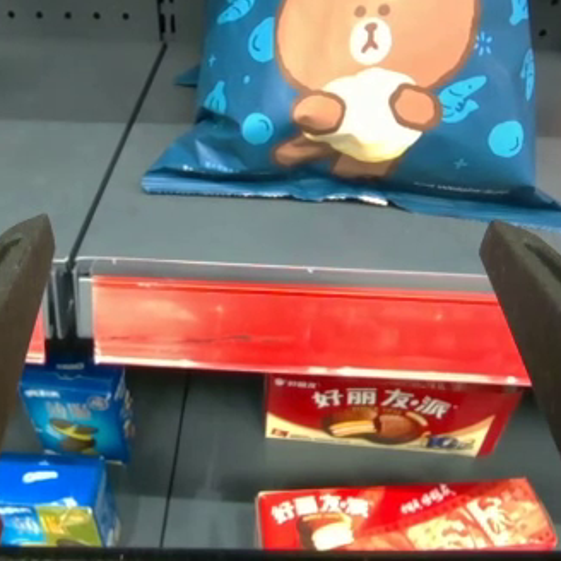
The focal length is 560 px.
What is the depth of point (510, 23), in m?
0.254
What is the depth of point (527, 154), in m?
0.276
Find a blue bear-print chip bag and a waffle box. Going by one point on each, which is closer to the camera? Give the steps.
Blue bear-print chip bag: pixel (365, 91), depth: about 25.2 cm
Waffle box: pixel (430, 416), depth: about 59.2 cm
Comparison: 25.2 < 59.2
Closer: blue bear-print chip bag
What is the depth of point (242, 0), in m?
0.269
